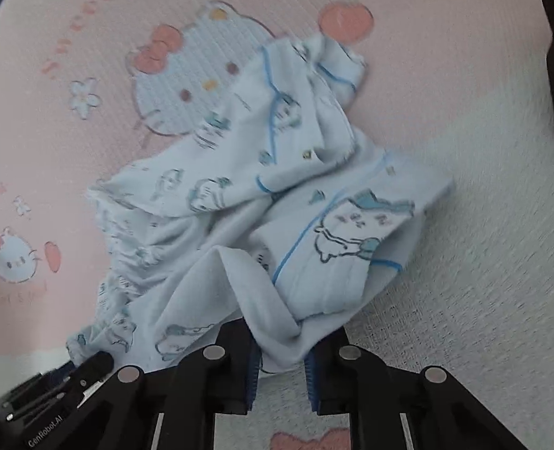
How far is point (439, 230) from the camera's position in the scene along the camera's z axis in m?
0.16

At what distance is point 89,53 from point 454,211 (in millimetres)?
437

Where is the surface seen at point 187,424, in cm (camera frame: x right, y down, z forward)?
(-2.1, 4.5, 4.9)

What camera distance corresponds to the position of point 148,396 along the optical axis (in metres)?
0.06

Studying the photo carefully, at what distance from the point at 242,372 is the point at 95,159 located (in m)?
0.36

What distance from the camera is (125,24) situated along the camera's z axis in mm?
249

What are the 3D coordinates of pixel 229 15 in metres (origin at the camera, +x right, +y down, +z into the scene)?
(-0.058, -0.248, 0.262)

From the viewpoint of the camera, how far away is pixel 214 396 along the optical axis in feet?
0.21

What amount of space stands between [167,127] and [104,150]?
0.10 m

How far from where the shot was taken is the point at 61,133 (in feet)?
1.00

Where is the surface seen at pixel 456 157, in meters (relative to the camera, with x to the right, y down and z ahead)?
(0.130, -0.049, 0.170)

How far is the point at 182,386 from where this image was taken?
62 millimetres

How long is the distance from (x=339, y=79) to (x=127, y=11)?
11.22 inches

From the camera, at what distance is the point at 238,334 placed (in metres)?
0.09

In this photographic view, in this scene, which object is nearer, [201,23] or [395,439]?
[395,439]

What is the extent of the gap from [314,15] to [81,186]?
0.38 meters

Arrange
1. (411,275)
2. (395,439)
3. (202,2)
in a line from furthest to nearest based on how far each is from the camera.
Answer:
(202,2), (411,275), (395,439)

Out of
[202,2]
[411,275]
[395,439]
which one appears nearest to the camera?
[395,439]

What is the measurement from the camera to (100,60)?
0.27m

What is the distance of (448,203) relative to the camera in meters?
0.16

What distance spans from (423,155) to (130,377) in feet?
0.71

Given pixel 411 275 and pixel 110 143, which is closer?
pixel 411 275

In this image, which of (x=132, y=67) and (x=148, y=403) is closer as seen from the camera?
(x=148, y=403)
